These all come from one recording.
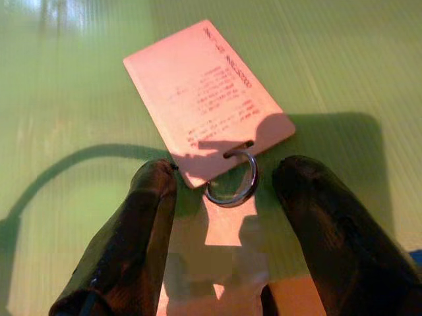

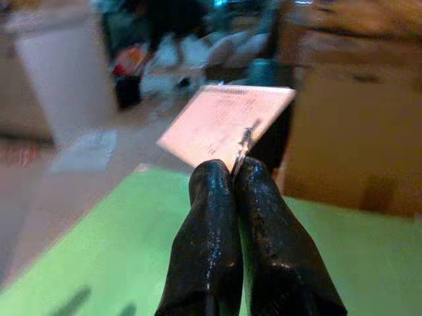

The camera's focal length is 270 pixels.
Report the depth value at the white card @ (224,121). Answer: Around 140 millimetres.
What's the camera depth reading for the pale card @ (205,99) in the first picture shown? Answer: Around 119 millimetres.
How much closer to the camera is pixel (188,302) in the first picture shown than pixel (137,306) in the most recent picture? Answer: 214 millimetres.
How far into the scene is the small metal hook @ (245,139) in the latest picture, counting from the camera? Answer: Around 120 millimetres.
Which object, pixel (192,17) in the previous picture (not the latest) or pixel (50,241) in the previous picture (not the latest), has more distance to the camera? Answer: Pixel (192,17) in the previous picture (not the latest).
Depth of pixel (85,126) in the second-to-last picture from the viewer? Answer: Around 131 millimetres.
